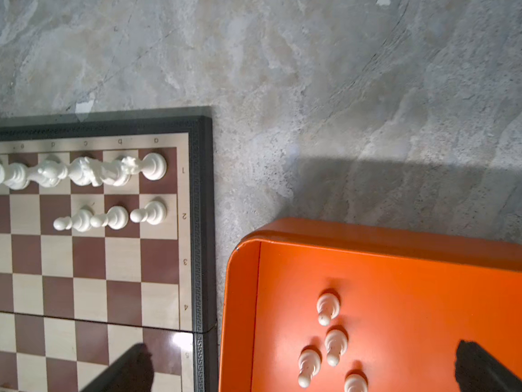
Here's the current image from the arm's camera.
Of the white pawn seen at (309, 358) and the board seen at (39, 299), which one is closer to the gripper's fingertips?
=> white pawn
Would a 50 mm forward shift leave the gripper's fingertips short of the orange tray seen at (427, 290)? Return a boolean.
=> true
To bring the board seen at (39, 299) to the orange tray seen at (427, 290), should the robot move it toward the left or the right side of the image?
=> right
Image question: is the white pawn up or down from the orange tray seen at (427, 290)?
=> down
